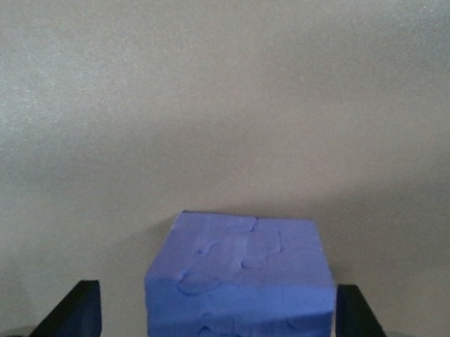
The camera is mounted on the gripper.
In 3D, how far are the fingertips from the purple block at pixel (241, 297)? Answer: 41 mm
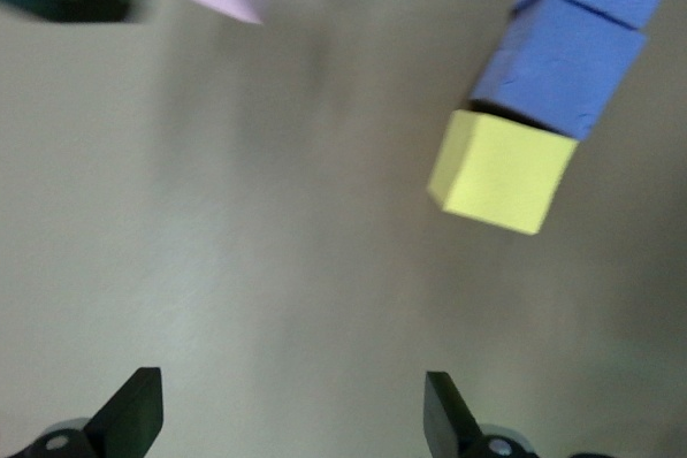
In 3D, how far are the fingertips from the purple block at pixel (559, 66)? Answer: 228 mm
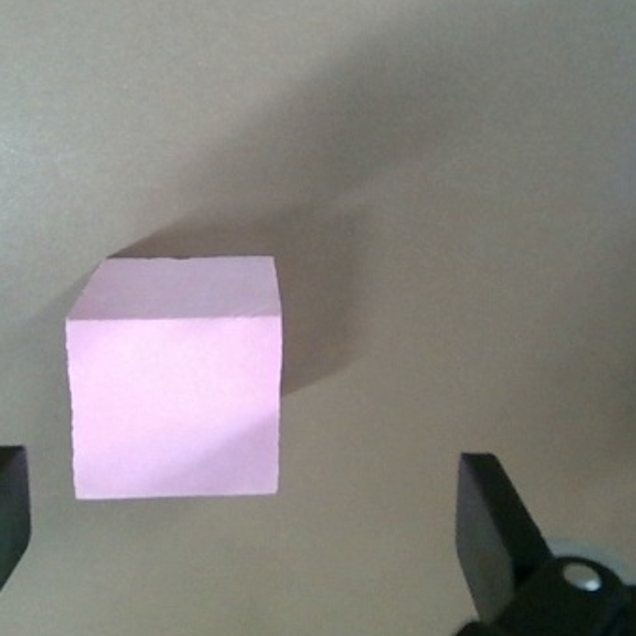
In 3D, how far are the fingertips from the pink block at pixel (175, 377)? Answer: 59 mm
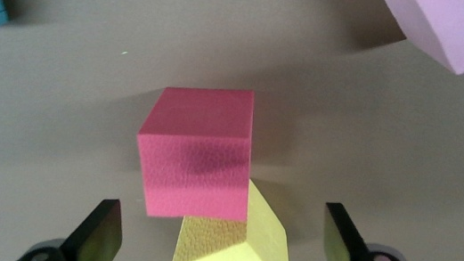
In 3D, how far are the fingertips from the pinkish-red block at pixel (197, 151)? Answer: 39 mm
